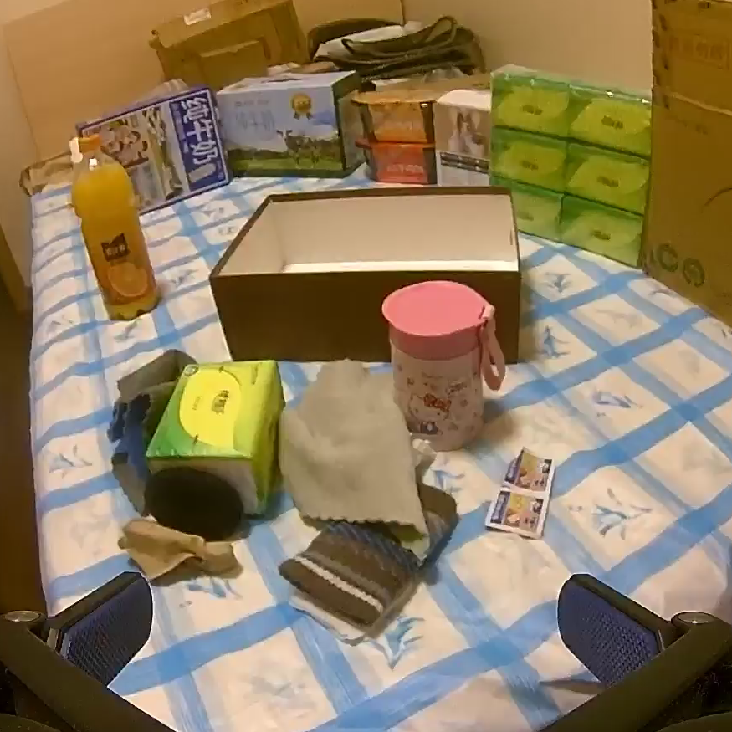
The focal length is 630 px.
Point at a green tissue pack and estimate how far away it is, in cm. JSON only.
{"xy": [219, 422], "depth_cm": 54.1}
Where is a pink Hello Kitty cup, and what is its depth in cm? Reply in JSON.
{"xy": [442, 328], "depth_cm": 52.2}
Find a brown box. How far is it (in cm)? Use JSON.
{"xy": [303, 282], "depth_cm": 65.6}
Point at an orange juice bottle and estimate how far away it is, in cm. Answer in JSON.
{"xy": [103, 191], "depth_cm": 75.9}
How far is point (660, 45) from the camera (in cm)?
58.9
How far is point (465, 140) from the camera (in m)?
0.95
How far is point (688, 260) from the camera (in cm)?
71.7
